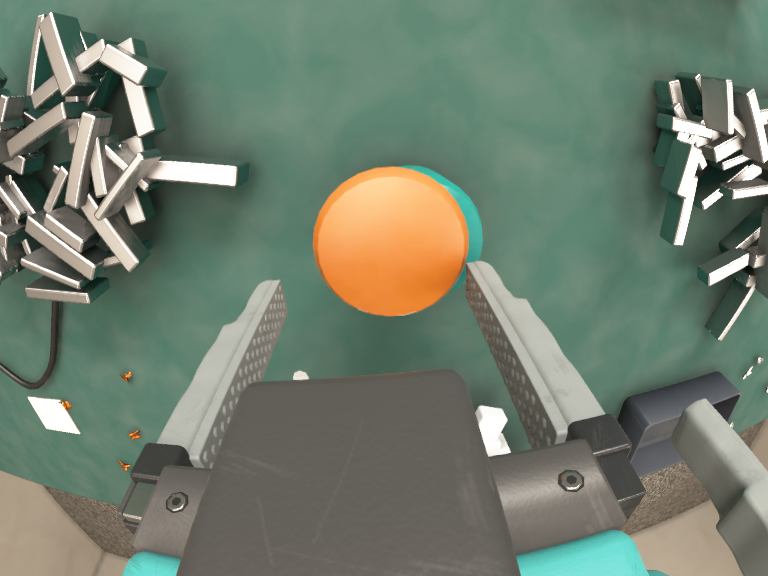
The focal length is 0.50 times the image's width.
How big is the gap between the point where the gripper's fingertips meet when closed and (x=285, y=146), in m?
0.114

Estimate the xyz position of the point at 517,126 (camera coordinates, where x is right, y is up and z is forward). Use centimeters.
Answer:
(8.4, 10.1, 21.6)

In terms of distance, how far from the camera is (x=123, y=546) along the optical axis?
6.169 ft

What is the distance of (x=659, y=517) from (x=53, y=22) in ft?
10.879

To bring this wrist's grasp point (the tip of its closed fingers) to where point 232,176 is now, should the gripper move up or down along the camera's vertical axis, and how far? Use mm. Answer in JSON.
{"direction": "up", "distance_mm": 61}

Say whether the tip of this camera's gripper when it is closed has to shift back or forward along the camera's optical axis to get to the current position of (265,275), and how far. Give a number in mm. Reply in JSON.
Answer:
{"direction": "forward", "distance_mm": 84}

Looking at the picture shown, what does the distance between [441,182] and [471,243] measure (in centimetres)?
3.2

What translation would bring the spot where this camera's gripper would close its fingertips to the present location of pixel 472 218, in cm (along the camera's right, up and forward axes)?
(4.6, 3.2, 0.5)

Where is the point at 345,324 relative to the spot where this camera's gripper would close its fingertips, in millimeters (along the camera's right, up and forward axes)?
(-23, -26, 101)

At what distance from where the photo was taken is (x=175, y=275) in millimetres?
250

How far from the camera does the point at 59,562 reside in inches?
58.56

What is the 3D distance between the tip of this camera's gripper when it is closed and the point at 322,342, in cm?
12.1

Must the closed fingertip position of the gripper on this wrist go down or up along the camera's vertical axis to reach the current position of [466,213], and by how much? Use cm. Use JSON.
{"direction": "up", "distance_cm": 3.4}

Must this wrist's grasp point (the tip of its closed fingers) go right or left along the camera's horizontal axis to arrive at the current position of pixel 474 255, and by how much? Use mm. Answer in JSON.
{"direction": "right", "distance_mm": 48}

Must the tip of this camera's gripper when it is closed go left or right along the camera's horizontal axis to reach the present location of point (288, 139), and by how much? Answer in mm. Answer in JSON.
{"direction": "left", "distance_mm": 54}

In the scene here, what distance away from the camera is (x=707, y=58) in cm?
18.5

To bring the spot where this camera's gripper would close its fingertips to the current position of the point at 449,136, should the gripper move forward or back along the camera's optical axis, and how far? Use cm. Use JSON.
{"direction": "forward", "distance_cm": 5.0}

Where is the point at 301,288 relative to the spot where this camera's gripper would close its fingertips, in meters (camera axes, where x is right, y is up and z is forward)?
(-0.052, 0.000, 0.089)

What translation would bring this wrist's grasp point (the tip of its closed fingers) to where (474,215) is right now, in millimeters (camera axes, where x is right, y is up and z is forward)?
(47, 34, 6)
